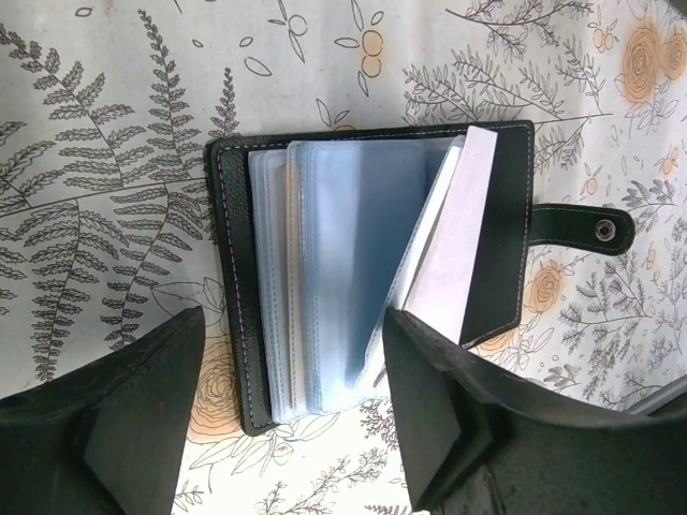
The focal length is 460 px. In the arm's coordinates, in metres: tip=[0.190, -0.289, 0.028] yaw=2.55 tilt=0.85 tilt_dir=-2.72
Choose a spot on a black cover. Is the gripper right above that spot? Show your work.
Black cover: at (507, 231)
Where the gripper would land: (284, 314)
Error right in the picture ≈ 0.124 m
Error up in the picture ≈ 0.022 m
Picture right, in the arm's axes = (cos(yaw), sin(yaw)) = (cos(2.55), sin(2.55)) = (-0.830, 0.558)
Picture up, in the arm's axes = (-sin(yaw), cos(yaw)) = (-0.558, -0.830)
Move = error right * picture right + error up * picture up = 0.124 * (-0.830, 0.558) + 0.022 * (-0.558, -0.830) = (-0.115, 0.051) m
Goal = tip + move = (0.190, -0.289) + (-0.115, 0.051) = (0.075, -0.238) m
Distance to move = sqrt((-0.115)^2 + 0.051^2) = 0.126 m
Lined up (within 0.02 m)? 0.126 >= 0.02, so no
